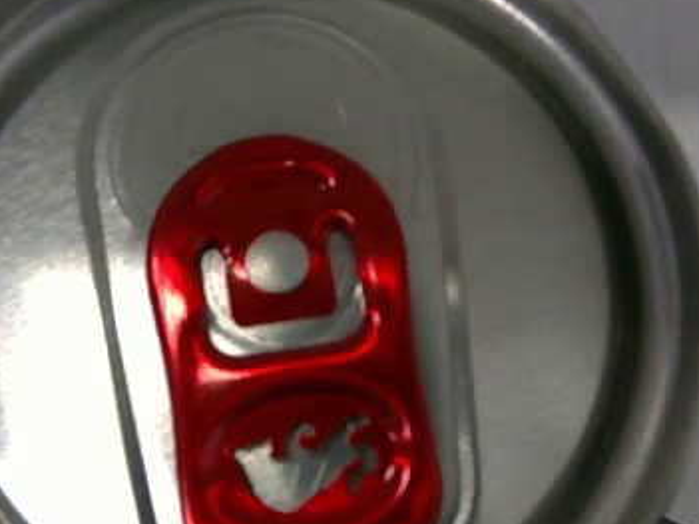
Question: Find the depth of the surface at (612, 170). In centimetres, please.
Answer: 7.6 cm

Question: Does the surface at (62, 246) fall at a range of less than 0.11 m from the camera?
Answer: yes

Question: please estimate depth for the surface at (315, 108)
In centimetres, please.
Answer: 7.5 cm

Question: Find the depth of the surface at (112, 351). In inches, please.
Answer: 2.7 in

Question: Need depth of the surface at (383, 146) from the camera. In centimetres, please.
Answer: 7.5 cm

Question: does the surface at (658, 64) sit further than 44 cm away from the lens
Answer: no

